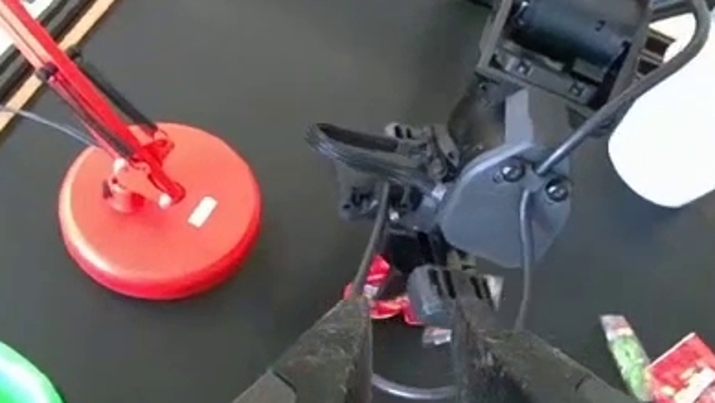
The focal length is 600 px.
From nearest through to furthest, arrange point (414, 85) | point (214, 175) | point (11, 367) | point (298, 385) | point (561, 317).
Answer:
point (298, 385)
point (11, 367)
point (214, 175)
point (561, 317)
point (414, 85)

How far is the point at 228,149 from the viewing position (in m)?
0.489

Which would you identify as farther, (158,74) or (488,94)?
(158,74)

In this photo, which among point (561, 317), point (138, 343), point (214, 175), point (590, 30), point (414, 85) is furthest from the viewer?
point (414, 85)

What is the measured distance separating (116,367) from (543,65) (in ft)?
1.086

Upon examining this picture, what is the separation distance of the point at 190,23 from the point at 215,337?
32.8cm

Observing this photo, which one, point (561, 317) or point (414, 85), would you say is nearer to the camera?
point (561, 317)

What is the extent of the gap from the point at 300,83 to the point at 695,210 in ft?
1.455

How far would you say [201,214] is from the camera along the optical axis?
0.450 meters

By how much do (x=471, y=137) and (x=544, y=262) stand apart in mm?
269

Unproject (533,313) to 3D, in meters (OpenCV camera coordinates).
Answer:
(0.153, 0.097, 0.510)

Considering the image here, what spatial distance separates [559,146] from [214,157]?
0.970 ft

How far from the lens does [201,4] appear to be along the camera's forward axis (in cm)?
61.3

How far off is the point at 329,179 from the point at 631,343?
0.989 ft

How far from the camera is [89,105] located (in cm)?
37.1

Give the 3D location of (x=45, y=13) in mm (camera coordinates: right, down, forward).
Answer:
(-279, -167, 536)

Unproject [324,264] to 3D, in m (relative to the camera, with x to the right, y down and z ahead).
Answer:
(-0.027, 0.051, 0.486)

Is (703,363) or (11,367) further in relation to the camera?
(703,363)

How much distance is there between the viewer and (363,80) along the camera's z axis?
2.012 ft

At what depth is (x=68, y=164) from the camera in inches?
18.72

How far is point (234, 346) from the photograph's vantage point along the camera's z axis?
0.429 m

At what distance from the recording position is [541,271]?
1.762 ft

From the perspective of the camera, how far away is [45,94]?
50.7 cm
